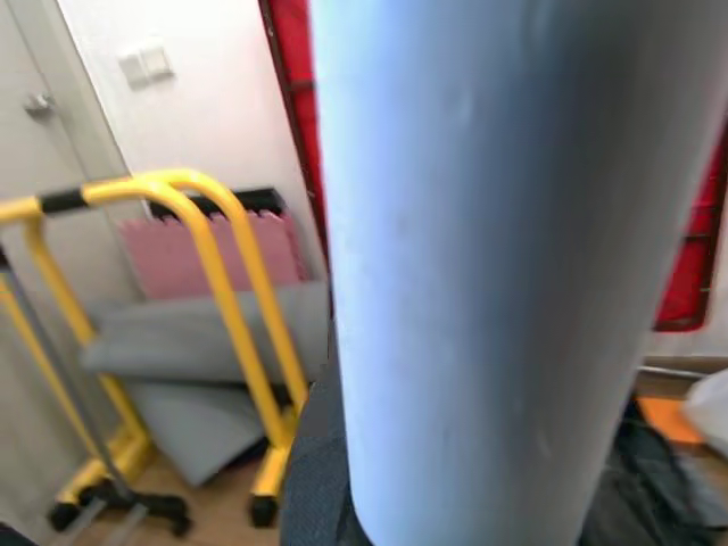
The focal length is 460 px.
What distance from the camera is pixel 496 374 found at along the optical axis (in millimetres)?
49

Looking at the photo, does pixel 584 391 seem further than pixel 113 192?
No

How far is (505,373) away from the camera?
4.9 cm

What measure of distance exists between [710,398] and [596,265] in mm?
1116

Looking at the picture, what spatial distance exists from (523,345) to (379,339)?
16 mm

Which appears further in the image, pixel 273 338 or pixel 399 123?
pixel 273 338

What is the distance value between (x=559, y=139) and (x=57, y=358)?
1052mm

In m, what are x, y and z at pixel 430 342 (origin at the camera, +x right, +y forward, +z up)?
(0.007, 0.050, -0.008)

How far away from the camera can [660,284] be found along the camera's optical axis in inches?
1.97

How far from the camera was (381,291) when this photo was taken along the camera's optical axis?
0.168 feet

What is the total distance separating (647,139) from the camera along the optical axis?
39mm

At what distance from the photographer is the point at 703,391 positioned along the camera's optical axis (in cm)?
91.1

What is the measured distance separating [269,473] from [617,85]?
3.518 feet

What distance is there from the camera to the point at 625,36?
35 millimetres

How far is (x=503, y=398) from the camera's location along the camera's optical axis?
5.0 cm

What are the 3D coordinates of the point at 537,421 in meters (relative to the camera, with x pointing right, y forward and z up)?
(0.020, 0.052, -0.017)

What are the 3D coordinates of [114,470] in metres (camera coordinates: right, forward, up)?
(-0.550, 1.011, -0.448)

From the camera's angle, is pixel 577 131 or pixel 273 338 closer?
pixel 577 131

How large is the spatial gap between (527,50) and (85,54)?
1.42m

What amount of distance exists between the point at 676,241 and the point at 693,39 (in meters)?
0.02

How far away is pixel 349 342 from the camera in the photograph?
0.06 meters
